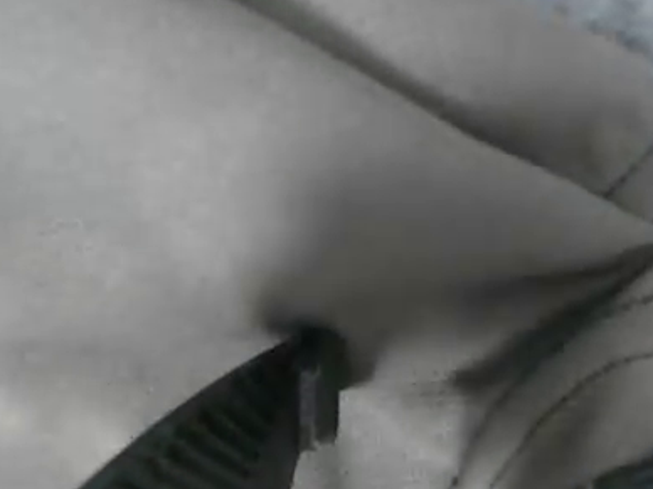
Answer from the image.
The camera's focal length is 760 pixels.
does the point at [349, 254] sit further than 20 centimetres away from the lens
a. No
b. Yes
a.
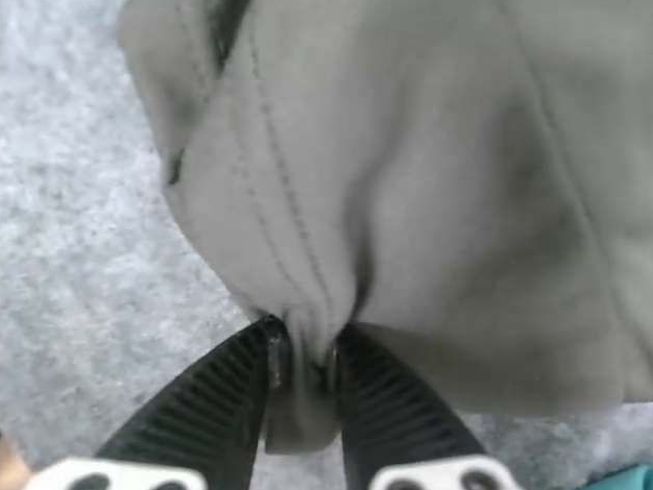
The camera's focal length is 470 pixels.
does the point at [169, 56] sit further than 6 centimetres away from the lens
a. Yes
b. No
a.
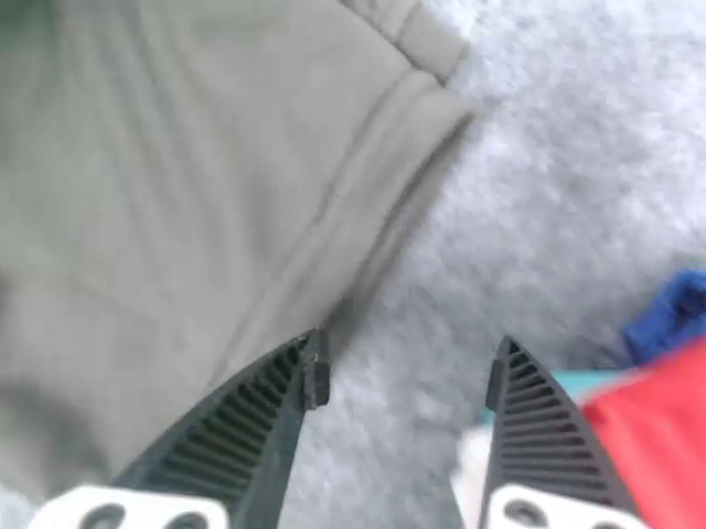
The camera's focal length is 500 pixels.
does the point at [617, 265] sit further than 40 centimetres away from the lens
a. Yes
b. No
b.
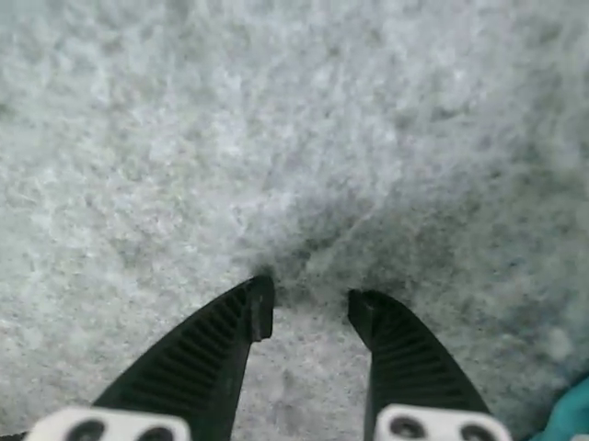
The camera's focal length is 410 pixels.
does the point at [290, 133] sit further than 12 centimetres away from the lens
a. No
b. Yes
a.
